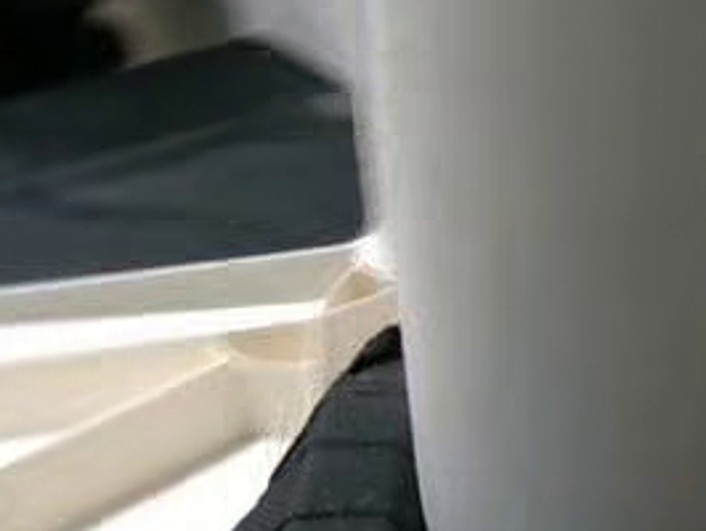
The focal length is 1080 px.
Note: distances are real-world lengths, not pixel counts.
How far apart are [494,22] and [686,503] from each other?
2.7 centimetres

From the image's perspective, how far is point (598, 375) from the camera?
0.178 feet

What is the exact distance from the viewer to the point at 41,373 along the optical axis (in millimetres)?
404

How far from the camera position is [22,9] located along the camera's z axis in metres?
0.915

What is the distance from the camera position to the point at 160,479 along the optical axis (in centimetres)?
36.8

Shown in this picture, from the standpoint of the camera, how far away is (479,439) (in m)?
0.059

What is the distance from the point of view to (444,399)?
0.061 m

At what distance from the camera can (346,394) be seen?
0.078 metres

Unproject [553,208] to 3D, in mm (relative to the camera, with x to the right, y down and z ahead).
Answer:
(10, -3, 53)

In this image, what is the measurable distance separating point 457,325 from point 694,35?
20mm

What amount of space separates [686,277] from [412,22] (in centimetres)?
1.9

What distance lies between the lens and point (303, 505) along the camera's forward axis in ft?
0.225

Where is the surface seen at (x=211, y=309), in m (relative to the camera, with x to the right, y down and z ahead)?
(-0.052, 0.016, 0.416)

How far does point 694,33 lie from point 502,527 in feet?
0.096

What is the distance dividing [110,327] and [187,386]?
0.053 meters

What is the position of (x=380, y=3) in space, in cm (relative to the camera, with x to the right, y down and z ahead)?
(0.1, -1.4, 5.8)

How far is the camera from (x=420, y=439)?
0.065 meters
